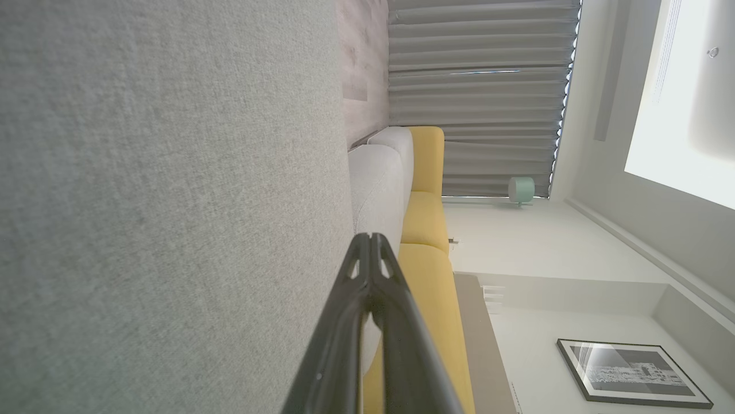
viewer distance to point <82, 105> (m): 0.09
point <325, 42> observed depth (m): 0.29
camera depth of point <490, 221> (m): 2.92
